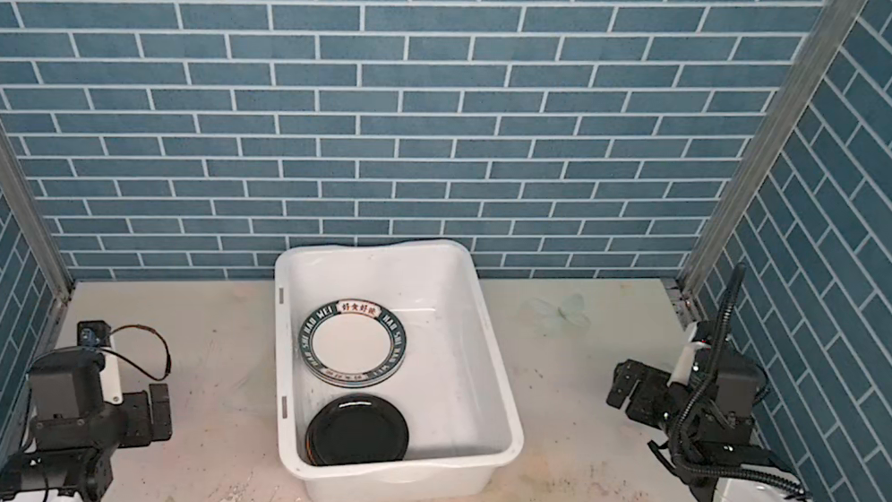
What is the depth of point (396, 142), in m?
1.040
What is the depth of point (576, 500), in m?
0.966
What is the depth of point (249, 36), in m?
0.915
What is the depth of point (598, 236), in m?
1.198
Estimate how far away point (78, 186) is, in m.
1.111
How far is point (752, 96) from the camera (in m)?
0.995
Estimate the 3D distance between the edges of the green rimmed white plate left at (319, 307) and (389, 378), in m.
0.187
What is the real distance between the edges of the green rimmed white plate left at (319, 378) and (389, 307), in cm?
18.6
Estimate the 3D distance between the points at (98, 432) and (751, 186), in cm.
107.3
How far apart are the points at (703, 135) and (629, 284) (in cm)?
30.4
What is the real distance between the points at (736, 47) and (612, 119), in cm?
18.2
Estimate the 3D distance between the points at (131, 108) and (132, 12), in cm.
14.9
